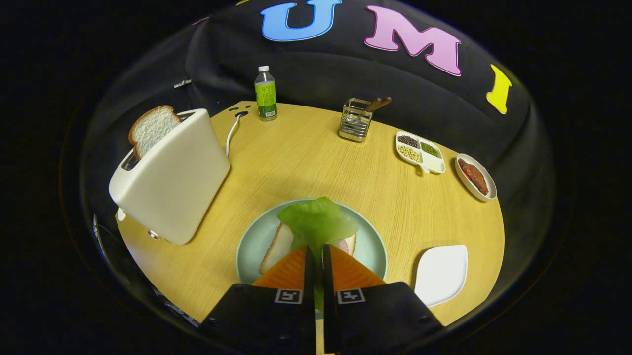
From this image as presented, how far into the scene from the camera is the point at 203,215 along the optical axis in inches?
9.09

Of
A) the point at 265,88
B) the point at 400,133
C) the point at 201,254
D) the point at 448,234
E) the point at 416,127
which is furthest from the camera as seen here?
the point at 416,127

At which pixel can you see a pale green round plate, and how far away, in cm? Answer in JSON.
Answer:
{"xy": [251, 241], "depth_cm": 20.1}

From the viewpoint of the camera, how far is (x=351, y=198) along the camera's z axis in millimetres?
296

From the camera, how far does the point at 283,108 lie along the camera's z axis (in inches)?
22.34

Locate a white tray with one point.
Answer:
(441, 274)

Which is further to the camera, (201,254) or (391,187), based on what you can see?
(391,187)

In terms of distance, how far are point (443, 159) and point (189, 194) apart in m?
0.617

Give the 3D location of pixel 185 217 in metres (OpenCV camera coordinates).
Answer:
(-0.216, 0.062, 0.188)

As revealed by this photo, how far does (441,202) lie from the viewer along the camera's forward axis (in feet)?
0.983

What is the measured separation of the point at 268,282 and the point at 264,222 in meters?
0.150

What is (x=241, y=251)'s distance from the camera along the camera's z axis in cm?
18.4

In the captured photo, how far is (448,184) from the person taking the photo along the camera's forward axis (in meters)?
0.344

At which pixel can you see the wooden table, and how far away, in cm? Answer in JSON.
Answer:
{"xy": [306, 158], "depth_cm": 36.4}

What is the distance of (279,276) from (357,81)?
0.645m

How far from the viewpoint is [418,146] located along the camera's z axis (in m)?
0.421

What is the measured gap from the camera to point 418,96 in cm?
42.5

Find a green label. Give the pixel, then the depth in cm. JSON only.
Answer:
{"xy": [265, 93], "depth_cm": 39.2}

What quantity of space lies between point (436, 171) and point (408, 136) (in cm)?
17.7

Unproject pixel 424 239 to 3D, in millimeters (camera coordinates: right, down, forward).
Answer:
(193, 118, 240)

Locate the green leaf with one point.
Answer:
(318, 223)

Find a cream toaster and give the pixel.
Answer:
[170, 177]

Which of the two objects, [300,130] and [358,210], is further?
[300,130]
